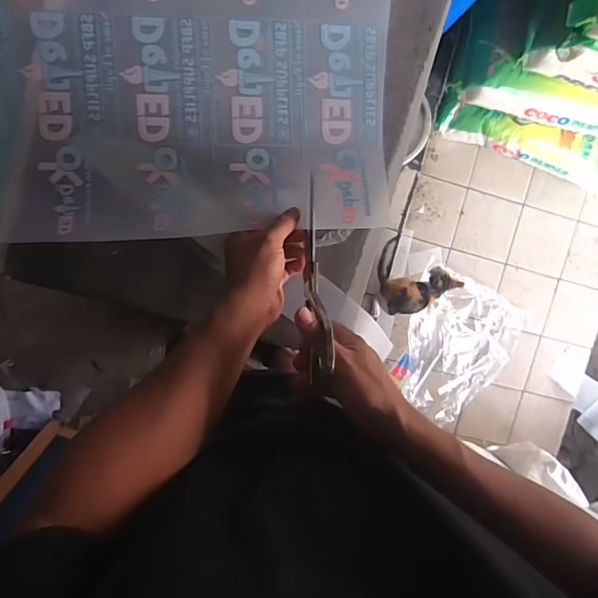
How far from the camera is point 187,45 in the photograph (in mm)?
460

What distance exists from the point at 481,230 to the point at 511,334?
37.7cm

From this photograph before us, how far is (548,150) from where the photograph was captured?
1315mm

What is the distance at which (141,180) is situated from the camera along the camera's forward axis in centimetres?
47.5

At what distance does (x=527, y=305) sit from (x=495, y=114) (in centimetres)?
67.7

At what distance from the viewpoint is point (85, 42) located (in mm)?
452

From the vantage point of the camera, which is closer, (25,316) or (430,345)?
(25,316)

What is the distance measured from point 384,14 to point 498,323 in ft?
4.122

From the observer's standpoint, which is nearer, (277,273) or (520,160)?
(277,273)

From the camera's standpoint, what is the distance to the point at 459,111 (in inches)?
50.21

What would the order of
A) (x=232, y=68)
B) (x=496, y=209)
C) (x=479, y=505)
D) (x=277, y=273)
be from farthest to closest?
(x=496, y=209), (x=232, y=68), (x=277, y=273), (x=479, y=505)

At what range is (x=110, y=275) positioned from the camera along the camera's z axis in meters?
0.491

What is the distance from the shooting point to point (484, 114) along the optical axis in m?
1.259

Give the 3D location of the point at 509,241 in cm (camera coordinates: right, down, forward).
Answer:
(73.1, -20.4, 150.3)

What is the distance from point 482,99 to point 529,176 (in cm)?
39.7

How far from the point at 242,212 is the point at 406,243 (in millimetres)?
1059

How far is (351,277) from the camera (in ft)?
1.700

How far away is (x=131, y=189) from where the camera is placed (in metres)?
0.474

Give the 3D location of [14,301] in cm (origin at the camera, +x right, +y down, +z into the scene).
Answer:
(-80.7, 0.2, 128.5)

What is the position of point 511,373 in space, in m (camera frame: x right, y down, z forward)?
(0.769, 0.265, 1.585)

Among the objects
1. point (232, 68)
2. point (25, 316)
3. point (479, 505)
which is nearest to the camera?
point (479, 505)

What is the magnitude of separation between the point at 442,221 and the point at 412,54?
40.80 inches
